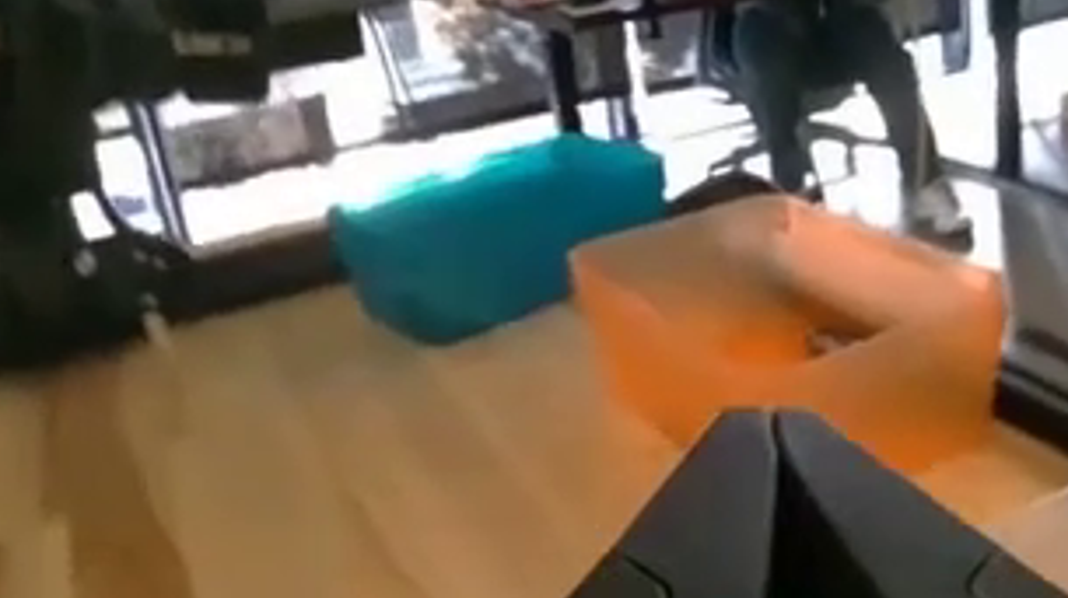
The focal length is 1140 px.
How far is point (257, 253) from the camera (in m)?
0.768
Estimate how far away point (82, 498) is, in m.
0.513
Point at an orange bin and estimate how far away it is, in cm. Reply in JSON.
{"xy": [765, 305], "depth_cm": 60.5}
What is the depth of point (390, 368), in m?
0.616
